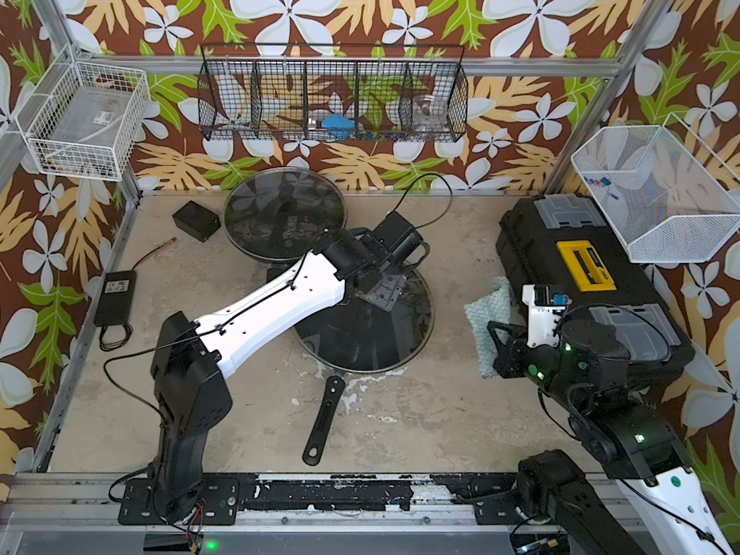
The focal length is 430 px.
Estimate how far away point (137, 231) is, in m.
1.157
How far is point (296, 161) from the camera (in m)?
1.185
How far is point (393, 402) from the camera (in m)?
0.869
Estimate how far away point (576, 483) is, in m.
0.646
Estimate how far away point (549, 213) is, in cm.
94.5
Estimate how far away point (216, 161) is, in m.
1.201
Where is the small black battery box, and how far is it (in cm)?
(200, 223), 110.9 cm
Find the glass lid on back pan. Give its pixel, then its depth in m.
(273, 213), 0.954 m
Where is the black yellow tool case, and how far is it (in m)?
(563, 244), 0.903 m
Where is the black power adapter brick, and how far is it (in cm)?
(115, 303), 98.9 cm
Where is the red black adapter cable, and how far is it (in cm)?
(105, 348), 92.7 cm
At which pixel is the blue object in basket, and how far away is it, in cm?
(338, 125), 96.0 cm
